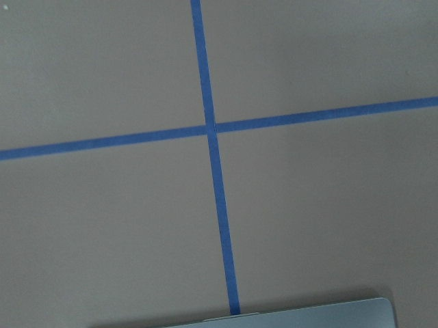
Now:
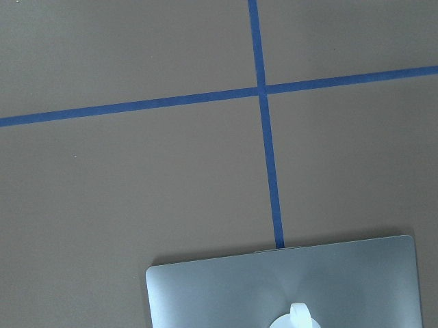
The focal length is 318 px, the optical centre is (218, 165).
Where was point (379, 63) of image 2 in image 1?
[342, 98]
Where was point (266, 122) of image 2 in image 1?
[216, 165]
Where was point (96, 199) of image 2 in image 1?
[19, 256]
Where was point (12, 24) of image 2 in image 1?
out of view
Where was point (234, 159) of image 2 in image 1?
[180, 208]
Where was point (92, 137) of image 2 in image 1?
[18, 183]
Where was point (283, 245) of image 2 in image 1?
[239, 311]
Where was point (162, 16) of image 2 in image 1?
[100, 49]
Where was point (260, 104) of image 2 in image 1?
[209, 144]
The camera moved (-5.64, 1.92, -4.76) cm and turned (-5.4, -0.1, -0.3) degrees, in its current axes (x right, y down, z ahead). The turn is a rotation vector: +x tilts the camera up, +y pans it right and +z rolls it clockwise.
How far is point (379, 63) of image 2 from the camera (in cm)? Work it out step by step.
In image 1: (342, 98)
Lens distortion: small
Corrected for the turn = (342, 98) rotated by (5.4, 0.1, 0.3) degrees = (346, 67)
Disparity in x = 346 − 379 = -33 px
Pixels from centre = 346 − 218 = 128 px
Depth = (focal length × move right − pixels from centre × move ahead) / disparity = (318 × (-5.64) − 128 × (-4.76)) / (-33) = (-1793.52 − (-609.28)) / (-33) = -1184.24 / (-33) = 35.9 cm
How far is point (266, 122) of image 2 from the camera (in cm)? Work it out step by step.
In image 1: (216, 165)
Lens distortion: small
Corrected for the turn = (216, 165) rotated by (5.4, 0.1, 0.3) degrees = (217, 135)
Disparity in x = 217 − 266 = -49 px
Pixels from centre = 217 − 218 = -1 px
Depth = (focal length × move right − pixels from centre × move ahead) / disparity = (318 × (-5.64) − (-1) × (-4.76)) / (-49) = (-1793.52 − 4.76) / (-49) = -1798.28 / (-49) = 36.7 cm
